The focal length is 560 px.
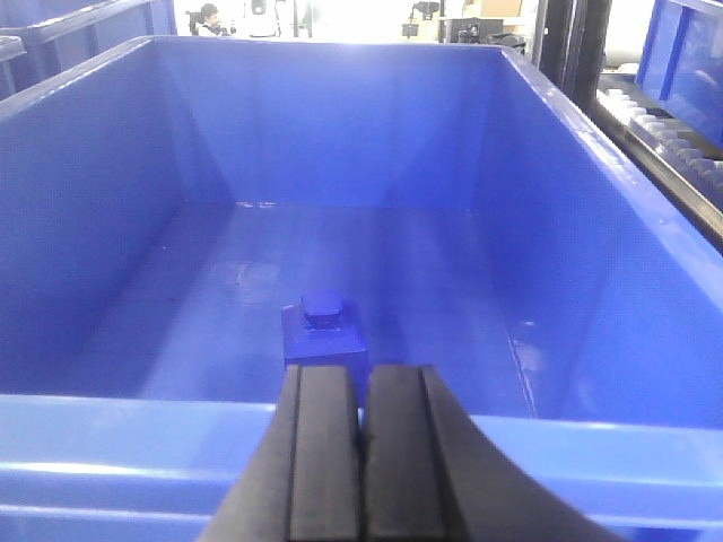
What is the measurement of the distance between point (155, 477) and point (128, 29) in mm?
776

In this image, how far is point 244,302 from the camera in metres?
0.43

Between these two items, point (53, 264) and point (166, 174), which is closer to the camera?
point (53, 264)

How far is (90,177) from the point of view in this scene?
401mm

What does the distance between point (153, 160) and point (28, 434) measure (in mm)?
420

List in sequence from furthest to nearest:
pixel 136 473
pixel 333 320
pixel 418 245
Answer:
pixel 418 245 → pixel 333 320 → pixel 136 473

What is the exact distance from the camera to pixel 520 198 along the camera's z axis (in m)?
0.41

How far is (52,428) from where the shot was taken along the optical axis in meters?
0.12

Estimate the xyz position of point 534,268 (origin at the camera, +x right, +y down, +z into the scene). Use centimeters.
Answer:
(11.4, 1.0, 36.8)

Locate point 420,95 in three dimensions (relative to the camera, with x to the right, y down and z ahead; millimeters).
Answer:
(56, -148, 526)

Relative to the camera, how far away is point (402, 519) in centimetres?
7.2

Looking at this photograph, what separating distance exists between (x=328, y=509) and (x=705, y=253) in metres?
0.19

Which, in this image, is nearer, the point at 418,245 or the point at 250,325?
the point at 250,325

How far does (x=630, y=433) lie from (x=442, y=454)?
0.07m

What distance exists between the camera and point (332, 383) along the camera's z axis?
10.2 centimetres

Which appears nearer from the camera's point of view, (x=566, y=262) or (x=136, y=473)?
(x=136, y=473)

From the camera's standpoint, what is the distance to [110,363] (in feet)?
1.23

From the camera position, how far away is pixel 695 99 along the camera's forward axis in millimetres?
800

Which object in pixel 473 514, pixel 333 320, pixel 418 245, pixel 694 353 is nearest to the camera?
pixel 473 514

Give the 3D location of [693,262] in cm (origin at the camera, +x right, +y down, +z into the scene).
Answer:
(12.0, 0.3, 20.4)

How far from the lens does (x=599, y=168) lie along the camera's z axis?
10.97 inches

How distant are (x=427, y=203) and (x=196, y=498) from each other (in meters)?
0.48

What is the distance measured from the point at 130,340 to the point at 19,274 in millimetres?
91
